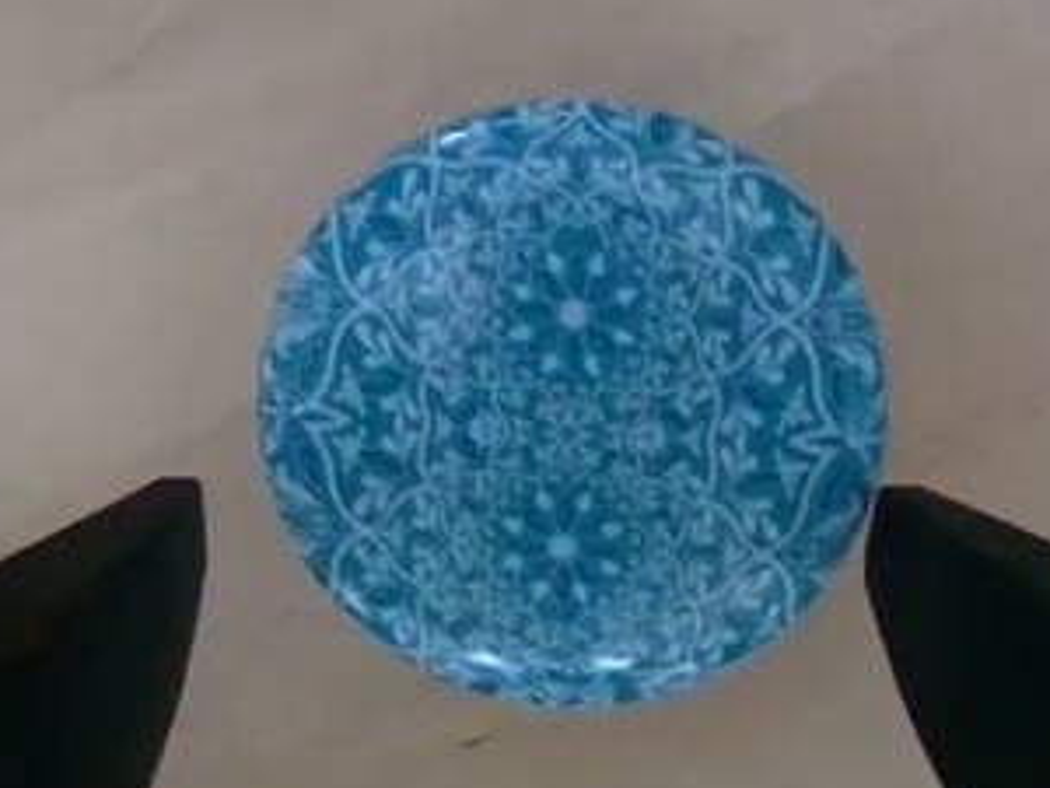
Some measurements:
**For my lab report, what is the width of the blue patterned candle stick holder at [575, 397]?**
Approximately 6.3 cm

